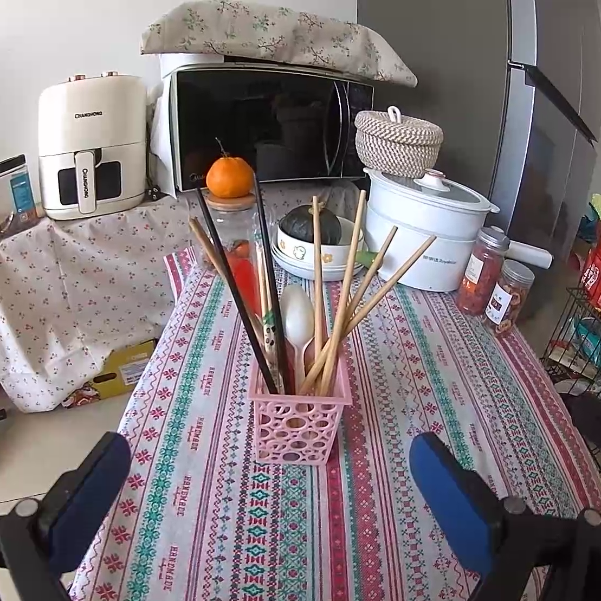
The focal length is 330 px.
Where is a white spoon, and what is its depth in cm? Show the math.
Position in the image: (297, 309)
Edge pixels: (293, 284), (304, 376)
Size in pixels = √((304 − 293)² + (376 − 284)²) = 93 px
Real size ≈ 8.1 cm
Distance = focal length × real size ÷ size in pixels = 330 × 8.1 ÷ 93 = 28.7 cm
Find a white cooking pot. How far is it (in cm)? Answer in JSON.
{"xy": [432, 204], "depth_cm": 42.4}
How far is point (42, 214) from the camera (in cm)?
54.7
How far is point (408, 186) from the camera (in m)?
0.478
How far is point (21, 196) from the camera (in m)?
0.473
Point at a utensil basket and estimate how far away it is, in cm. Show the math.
Position in the image: (293, 429)
Edge pixels: (253, 415), (343, 411)
Size in pixels = √((343 − 253)² + (415 − 411)²) = 90 px
Real size ≈ 6.9 cm
Distance = focal length × real size ÷ size in pixels = 330 × 6.9 ÷ 90 = 25.3 cm
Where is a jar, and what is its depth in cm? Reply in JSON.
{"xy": [492, 243], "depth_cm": 41.2}
